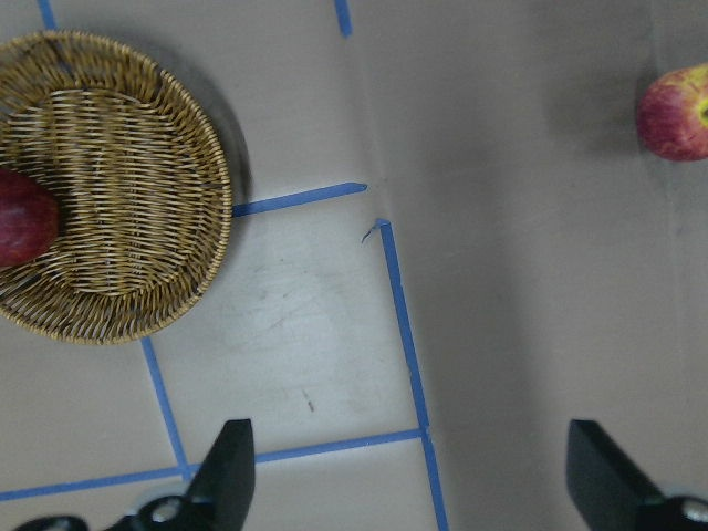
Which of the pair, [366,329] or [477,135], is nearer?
[477,135]

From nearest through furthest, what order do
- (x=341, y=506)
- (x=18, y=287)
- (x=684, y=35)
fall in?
1. (x=684, y=35)
2. (x=18, y=287)
3. (x=341, y=506)

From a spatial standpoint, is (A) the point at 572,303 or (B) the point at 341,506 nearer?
(A) the point at 572,303

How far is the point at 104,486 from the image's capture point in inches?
19.97

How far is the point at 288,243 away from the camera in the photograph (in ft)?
1.48

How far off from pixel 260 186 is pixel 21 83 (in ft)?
0.67

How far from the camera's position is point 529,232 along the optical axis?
1.453ft

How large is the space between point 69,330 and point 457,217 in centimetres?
34.9

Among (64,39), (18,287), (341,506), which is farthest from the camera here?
(341,506)

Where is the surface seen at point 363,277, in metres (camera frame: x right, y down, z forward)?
(0.004, 0.011, 0.456)

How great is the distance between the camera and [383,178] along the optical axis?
0.44 metres

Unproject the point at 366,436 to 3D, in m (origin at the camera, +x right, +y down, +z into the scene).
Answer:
(0.007, 0.163, 0.486)

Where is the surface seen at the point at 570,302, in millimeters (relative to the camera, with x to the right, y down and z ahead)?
(187, 34, 453)

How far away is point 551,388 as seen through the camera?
470mm

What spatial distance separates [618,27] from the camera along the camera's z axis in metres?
0.41

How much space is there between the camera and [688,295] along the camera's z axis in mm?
449

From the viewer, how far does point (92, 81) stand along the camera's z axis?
420 millimetres

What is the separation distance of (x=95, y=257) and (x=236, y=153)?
15.8 cm

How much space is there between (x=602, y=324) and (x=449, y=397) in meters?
0.15

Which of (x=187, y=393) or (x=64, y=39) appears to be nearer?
(x=64, y=39)

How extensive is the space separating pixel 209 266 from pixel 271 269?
58 mm

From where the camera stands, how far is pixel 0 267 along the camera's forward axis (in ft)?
1.35

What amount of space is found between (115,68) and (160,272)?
172 millimetres
